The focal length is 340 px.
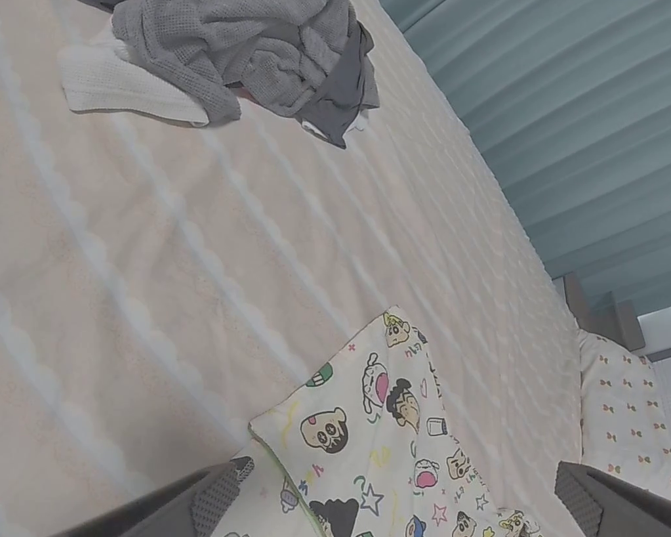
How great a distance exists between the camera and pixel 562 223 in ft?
4.15

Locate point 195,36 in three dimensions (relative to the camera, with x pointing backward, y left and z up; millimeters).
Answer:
(-270, 131, 207)

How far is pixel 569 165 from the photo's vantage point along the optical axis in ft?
3.73

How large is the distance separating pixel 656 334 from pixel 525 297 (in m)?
1.02

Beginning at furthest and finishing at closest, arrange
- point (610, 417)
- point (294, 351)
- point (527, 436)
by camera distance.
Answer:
1. point (610, 417)
2. point (527, 436)
3. point (294, 351)

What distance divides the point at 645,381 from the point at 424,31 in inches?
62.14

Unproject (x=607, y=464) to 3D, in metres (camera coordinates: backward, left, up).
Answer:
(-0.640, -0.720, -0.527)

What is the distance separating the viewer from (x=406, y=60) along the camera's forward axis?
0.89m

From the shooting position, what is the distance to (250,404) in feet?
0.83

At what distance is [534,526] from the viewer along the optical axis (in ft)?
1.30

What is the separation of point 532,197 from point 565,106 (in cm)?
40.3

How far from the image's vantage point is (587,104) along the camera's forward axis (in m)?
0.99

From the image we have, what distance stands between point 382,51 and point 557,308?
96.8 cm

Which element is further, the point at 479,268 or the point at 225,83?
the point at 479,268

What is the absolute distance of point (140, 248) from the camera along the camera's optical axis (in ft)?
0.81

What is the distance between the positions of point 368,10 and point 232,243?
937 mm

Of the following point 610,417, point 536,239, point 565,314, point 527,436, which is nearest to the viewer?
point 527,436

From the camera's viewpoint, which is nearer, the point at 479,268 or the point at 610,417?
the point at 479,268

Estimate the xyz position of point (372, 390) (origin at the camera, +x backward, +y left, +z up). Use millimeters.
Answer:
(-325, -35, -122)

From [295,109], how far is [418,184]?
0.28 meters

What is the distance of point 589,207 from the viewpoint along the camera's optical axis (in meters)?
1.17

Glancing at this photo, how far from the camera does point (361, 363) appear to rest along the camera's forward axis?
331mm

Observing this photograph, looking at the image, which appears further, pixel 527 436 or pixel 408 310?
pixel 527 436
